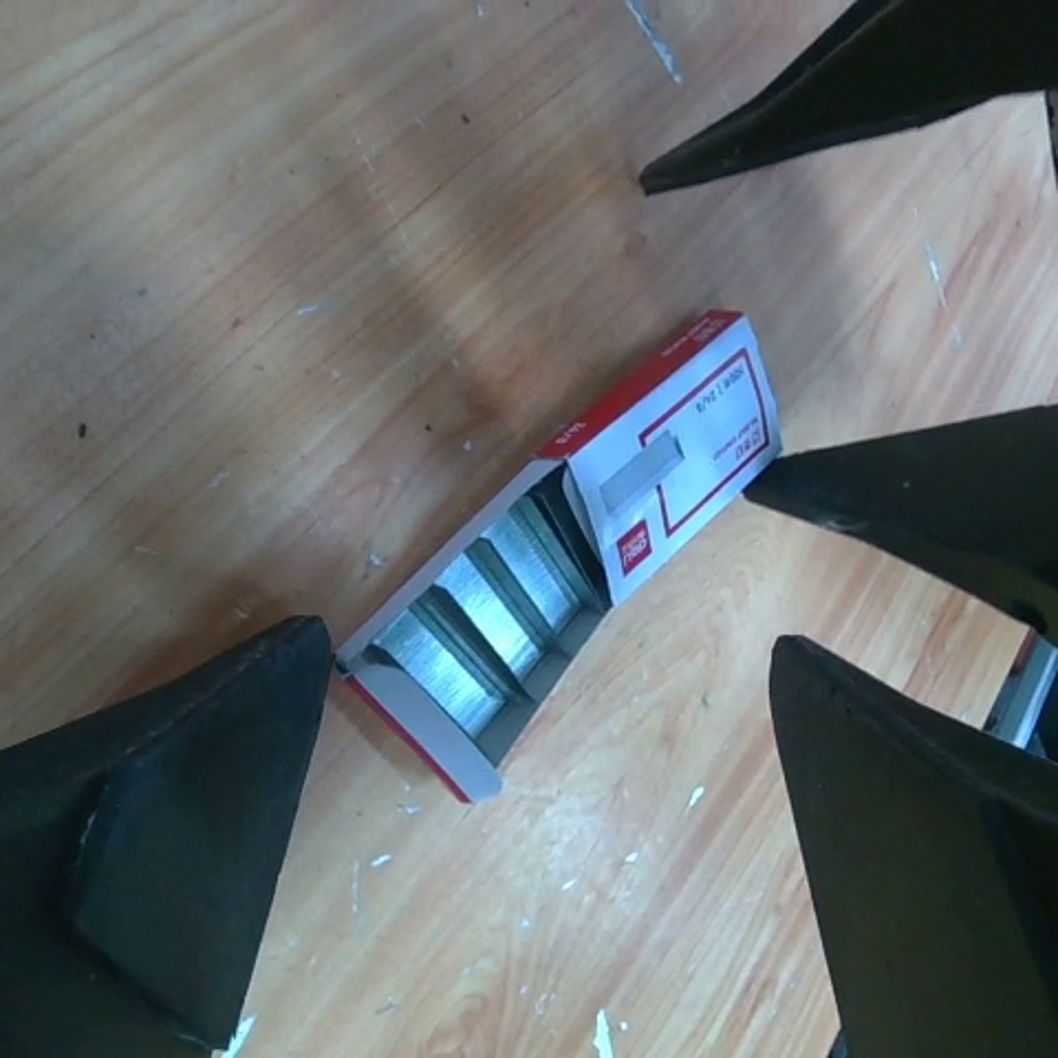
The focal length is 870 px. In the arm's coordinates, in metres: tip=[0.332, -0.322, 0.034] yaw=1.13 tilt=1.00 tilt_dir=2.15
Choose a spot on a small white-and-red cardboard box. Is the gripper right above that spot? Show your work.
Small white-and-red cardboard box: at (463, 655)
Going straight down, the gripper lands at: (464, 624)
Offset right in the image ~ -0.001 m
Offset up in the image ~ -0.006 m
Image right, in the arm's axes = (cos(yaw), sin(yaw)) = (cos(1.13), sin(1.13)) = (0.427, 0.904)
Image up, in the arm's axes = (-sin(yaw), cos(yaw)) = (-0.904, 0.427)
Move = offset right * image right + offset up * image up = -0.001 * (0.427, 0.904) + (-0.006) * (-0.904, 0.427) = (0.005, -0.003) m
Target = tip + move = (0.332, -0.322) + (0.005, -0.003) = (0.337, -0.325) m
Distance to move = sqrt(0.005**2 + (-0.003)**2) = 0.006 m
Lined up (within 0.02 m)? 0.006 < 0.02, so yes
